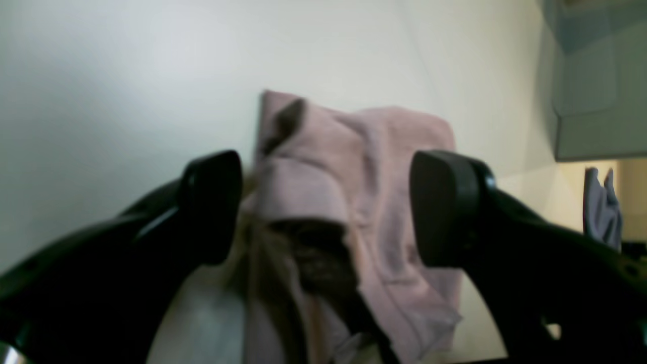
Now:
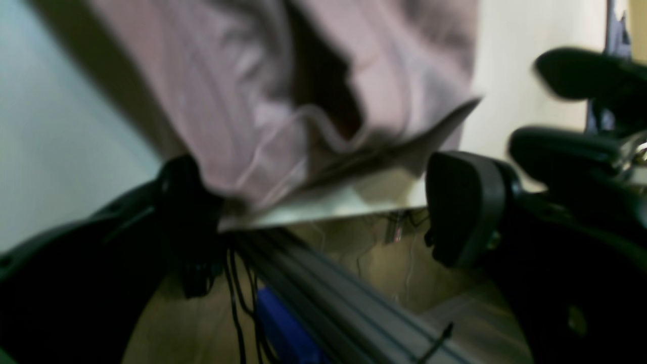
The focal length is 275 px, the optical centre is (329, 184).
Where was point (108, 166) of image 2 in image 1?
[186, 327]
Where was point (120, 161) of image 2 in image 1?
[194, 323]
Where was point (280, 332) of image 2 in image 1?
out of view
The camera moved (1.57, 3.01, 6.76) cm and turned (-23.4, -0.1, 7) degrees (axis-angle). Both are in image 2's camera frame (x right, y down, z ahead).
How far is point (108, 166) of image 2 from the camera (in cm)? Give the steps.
In image 1: (186, 327)
Lens distortion: small
Corrected for the turn = (186, 327) rotated by (23.4, 0.1, -7) degrees = (214, 218)
Shift in x = 214 - 108 = 106 px
Pixels from centre = 214 - 329 = -115 px
Depth = (focal length · move right - pixels from centre · move ahead) / shift = (275 · 1.57 - (-115) · 6.76) / 106 = (431.75 - (-777.4)) / 106 = 1209.15 / 106 = 11.4 cm
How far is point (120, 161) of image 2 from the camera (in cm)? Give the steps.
In image 1: (194, 323)
Lens distortion: small
Corrected for the turn = (194, 323) rotated by (23.4, 0.1, -7) degrees = (220, 214)
Shift in x = 220 - 120 = 100 px
Pixels from centre = 220 - 329 = -109 px
Depth = (focal length · move right - pixels from centre · move ahead) / shift = (275 · 1.57 - (-109) · 6.76) / 100 = (431.75 - (-736.84)) / 100 = 1168.59 / 100 = 11.7 cm
